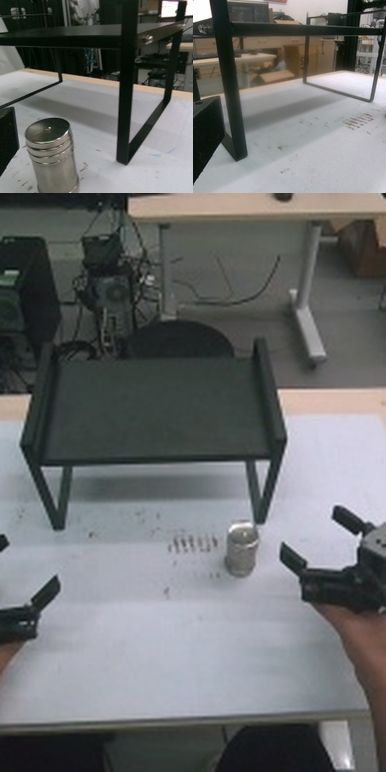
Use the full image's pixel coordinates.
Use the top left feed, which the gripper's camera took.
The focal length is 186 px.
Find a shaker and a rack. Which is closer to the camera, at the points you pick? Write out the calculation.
Shaker: pixel (52, 160), depth ≈ 15.3 cm
Rack: pixel (80, 40), depth ≈ 19.8 cm
Depths: 15.3 < 19.8
Answer: shaker
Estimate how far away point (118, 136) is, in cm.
21.2
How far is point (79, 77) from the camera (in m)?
0.604
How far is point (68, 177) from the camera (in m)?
0.170
